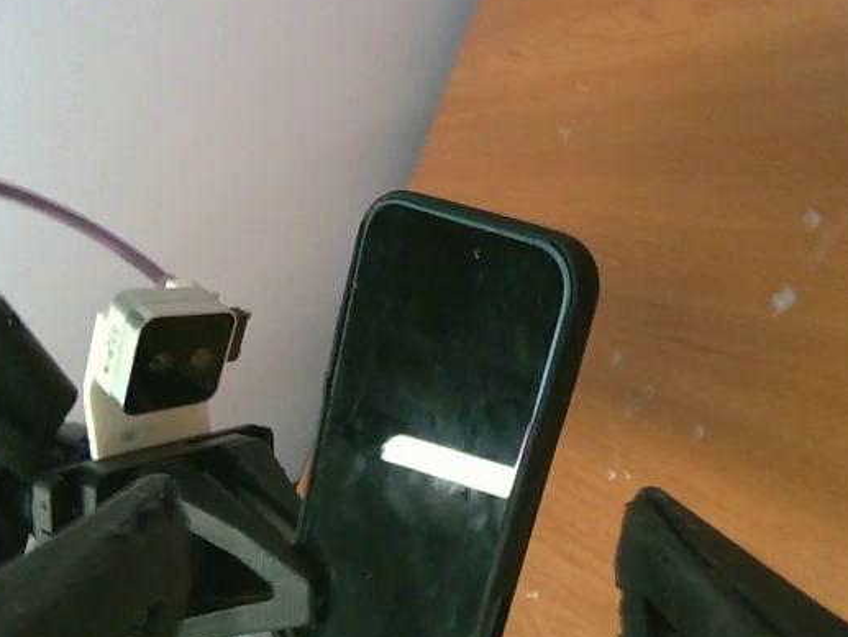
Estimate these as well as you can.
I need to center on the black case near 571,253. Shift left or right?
Looks like right.
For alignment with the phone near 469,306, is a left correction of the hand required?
nope
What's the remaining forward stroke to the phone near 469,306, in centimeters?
About 6.3 centimeters along the axis.
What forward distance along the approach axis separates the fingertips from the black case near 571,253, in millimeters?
55 millimeters from the fingertips.
